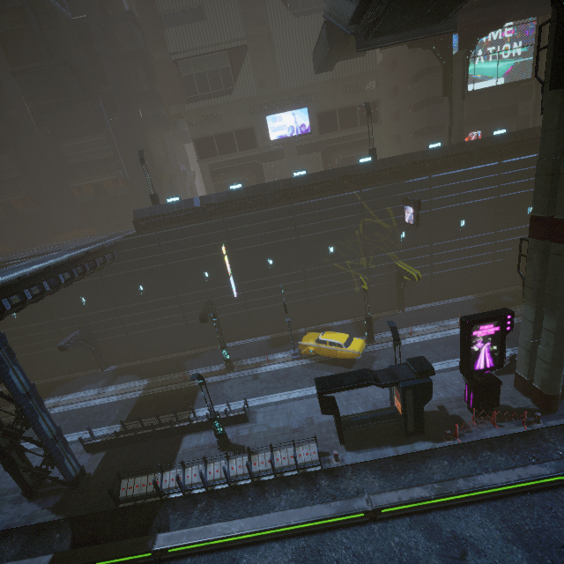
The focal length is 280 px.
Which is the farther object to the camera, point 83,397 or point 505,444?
point 83,397

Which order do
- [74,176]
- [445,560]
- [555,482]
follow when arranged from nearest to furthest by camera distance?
[445,560] < [555,482] < [74,176]

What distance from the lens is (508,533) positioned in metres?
11.5

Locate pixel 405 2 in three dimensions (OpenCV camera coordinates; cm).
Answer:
(544, -1230, 1240)

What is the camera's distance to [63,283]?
18000mm

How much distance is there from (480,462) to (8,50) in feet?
173

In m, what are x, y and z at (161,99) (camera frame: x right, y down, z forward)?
(-16.24, -24.68, 38.06)

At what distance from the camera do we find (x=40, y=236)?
3844cm

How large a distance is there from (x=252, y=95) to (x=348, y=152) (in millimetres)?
13753

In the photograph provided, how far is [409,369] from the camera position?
48.6ft

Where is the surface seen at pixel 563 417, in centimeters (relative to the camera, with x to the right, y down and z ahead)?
(1444, 694, 1446)

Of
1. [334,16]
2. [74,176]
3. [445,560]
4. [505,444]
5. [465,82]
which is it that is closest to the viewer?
[445,560]

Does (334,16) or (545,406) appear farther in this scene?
(334,16)

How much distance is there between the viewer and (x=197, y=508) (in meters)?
14.3

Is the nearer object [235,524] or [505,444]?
[235,524]

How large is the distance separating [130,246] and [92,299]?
22.0 ft

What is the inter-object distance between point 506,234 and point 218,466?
29959mm

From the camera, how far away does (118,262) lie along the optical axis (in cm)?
2523

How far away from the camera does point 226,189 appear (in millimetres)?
37781

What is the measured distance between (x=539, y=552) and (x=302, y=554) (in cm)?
920

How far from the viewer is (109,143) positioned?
114 feet

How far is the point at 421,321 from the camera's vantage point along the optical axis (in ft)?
82.7

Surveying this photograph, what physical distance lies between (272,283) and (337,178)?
1086 centimetres
